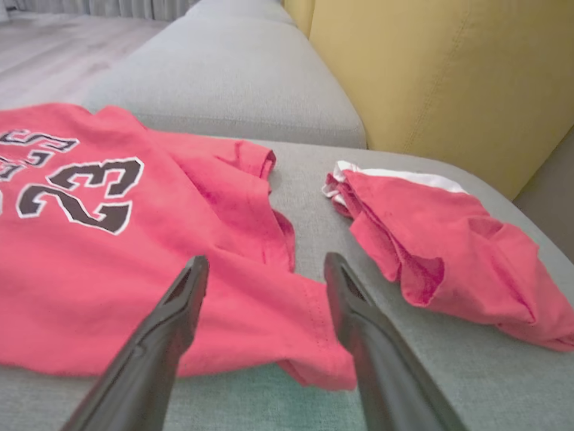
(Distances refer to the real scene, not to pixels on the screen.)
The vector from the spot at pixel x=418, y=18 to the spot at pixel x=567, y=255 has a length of 49 cm.
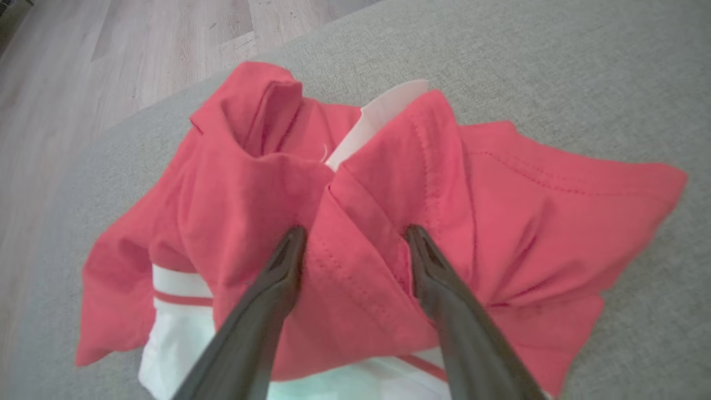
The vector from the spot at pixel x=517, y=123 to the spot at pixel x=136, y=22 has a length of 163 cm.
